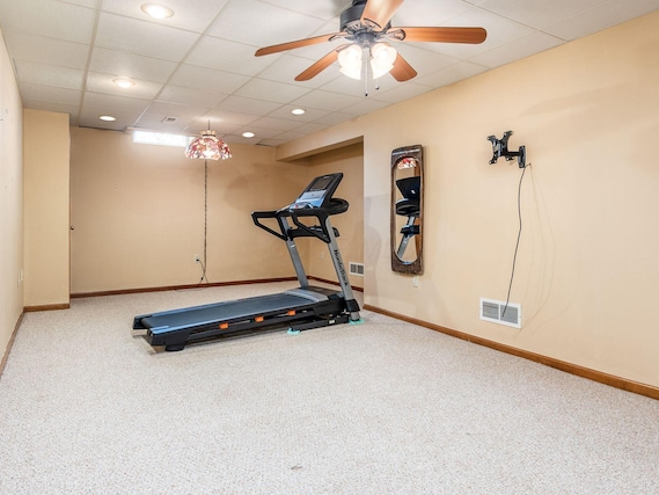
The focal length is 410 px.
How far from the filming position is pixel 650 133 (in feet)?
9.05

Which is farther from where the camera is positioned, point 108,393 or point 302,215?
point 302,215

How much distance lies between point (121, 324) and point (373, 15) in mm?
4243

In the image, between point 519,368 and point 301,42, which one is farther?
point 519,368

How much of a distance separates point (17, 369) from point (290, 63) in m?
3.33

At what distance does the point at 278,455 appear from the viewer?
208 cm

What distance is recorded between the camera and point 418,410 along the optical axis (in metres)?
2.55

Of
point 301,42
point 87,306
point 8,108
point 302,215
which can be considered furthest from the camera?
point 87,306

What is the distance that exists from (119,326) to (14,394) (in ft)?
6.25

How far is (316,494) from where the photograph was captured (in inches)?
69.6

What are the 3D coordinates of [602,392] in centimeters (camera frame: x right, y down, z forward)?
(191, 101, 284)

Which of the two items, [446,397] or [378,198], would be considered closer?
[446,397]

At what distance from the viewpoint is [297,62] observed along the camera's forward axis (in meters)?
3.66

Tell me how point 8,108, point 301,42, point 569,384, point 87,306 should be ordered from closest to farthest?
point 301,42
point 569,384
point 8,108
point 87,306

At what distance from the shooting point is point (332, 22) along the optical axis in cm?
291

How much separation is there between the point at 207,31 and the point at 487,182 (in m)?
2.72

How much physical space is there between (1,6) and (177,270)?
194 inches

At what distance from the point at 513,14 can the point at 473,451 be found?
2743 millimetres

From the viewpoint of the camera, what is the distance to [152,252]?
7.01 meters

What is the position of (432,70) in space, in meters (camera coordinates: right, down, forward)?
(0.96, -1.64, 3.81)

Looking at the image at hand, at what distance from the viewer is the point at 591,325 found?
3.11 metres

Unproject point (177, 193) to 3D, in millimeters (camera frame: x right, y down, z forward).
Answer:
(-2604, -936, 7199)

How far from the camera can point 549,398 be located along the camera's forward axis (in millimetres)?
2732
